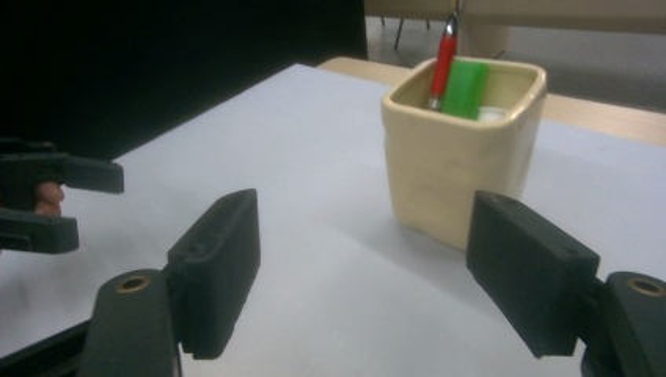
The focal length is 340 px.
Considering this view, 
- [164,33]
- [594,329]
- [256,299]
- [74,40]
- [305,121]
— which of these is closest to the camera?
[594,329]

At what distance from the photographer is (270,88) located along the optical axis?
1.783 ft

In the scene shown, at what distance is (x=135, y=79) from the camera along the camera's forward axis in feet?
3.415

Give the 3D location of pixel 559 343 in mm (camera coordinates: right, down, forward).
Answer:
(48, 33, 71)

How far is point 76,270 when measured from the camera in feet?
1.008

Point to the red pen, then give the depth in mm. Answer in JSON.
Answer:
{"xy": [443, 65], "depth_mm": 236}

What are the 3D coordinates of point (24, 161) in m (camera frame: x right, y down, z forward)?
(-0.220, -0.020, 0.242)

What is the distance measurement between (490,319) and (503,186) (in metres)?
0.084

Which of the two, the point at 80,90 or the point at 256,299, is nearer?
the point at 256,299

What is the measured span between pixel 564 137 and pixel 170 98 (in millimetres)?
1141

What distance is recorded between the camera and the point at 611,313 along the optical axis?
0.197 ft

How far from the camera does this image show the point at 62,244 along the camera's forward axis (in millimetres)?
201

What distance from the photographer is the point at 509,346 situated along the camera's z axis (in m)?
0.198

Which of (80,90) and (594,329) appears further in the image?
(80,90)

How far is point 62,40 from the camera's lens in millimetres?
882

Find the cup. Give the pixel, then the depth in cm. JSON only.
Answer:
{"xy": [461, 156], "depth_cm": 19.3}

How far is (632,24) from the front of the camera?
48.55 inches

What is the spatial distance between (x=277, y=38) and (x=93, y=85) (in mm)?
694

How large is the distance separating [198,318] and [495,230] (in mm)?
73
